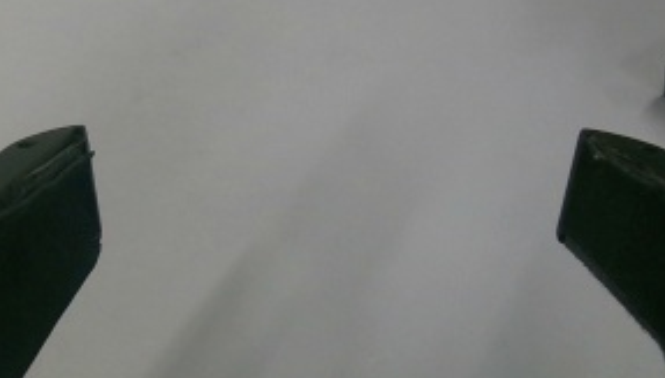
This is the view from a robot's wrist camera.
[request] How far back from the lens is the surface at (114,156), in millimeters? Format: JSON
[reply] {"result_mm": 171}
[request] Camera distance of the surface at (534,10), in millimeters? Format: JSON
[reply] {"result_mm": 214}
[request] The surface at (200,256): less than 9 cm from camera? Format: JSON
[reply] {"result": false}
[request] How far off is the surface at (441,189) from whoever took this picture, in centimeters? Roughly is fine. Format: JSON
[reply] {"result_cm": 18}
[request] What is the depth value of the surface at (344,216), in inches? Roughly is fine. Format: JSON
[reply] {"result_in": 7}
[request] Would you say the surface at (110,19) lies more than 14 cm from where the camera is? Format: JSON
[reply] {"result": true}
